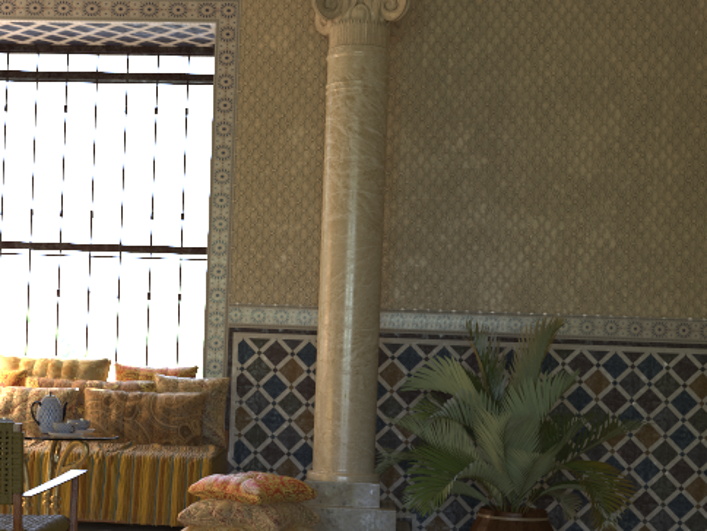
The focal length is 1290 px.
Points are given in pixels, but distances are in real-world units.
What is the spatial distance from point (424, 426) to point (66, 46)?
5.97 meters

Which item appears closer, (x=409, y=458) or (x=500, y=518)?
(x=500, y=518)

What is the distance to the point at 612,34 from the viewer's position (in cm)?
1297

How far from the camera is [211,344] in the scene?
1276 centimetres

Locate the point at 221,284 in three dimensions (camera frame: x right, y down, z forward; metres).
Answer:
(-1.32, 0.19, 12.81)

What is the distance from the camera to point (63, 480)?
6.77m

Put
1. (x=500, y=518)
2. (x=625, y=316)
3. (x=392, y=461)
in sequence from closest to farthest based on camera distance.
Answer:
(x=500, y=518) → (x=392, y=461) → (x=625, y=316)

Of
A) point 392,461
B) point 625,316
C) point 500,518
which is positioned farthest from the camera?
point 625,316

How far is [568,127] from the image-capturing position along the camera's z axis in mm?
12908

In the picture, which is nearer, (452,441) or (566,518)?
(452,441)

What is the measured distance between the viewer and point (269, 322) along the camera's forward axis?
12.8 m

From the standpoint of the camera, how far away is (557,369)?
12706 millimetres

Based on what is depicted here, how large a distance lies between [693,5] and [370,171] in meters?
3.66

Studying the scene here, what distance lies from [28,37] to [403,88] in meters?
4.08

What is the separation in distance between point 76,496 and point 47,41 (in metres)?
8.00

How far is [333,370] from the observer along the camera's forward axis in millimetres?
11834

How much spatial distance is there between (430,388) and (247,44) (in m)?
3.96

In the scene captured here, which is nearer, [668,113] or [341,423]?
[341,423]

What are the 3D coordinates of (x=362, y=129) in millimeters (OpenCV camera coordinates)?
(78, -1236, 12006)

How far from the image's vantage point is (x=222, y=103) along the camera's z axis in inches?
511

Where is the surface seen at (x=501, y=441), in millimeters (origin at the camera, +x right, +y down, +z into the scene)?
(1273, 1515, 11202)

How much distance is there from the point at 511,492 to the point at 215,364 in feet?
10.7

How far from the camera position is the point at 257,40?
1303 centimetres
